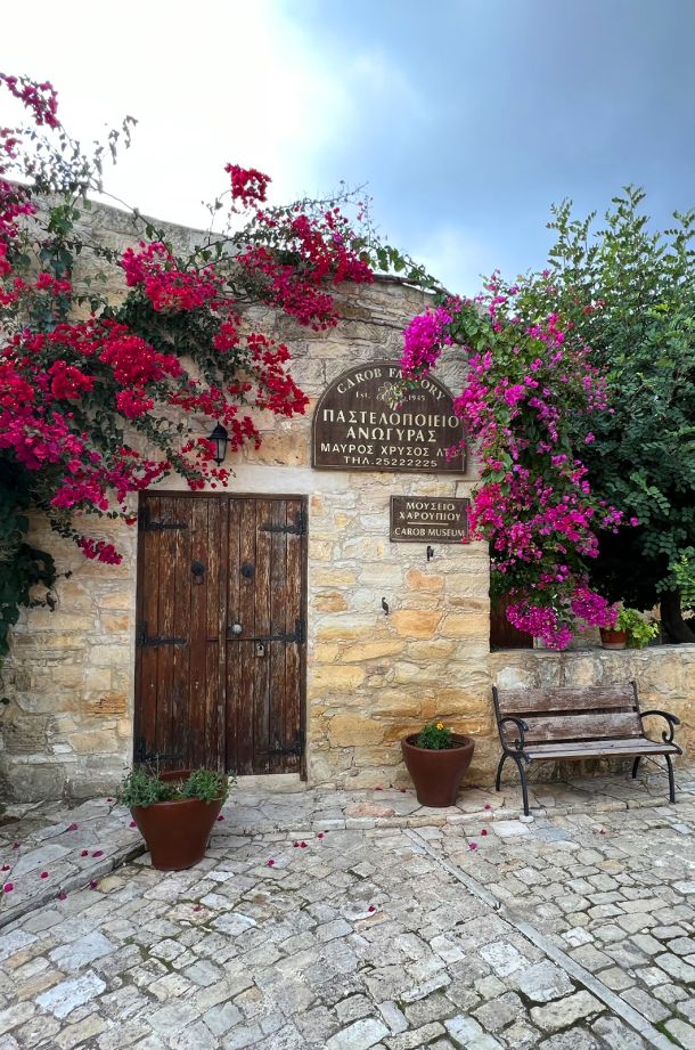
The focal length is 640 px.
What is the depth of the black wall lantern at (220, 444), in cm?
428.5
